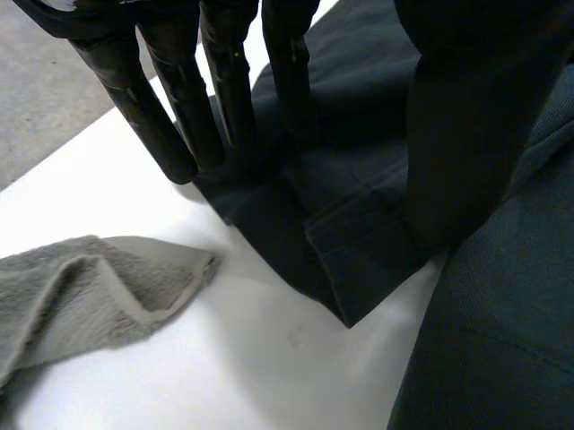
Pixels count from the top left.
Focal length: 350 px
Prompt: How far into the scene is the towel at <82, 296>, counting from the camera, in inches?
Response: 7.1 inches.

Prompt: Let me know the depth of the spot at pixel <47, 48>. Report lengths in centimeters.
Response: 46.1 centimeters.

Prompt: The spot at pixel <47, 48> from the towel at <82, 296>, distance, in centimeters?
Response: 43.9 centimeters.

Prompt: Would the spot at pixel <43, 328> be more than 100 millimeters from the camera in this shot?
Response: Yes.

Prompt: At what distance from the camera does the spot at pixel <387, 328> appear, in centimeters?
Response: 13.5 centimeters.

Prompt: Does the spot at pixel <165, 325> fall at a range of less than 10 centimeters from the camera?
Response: No.

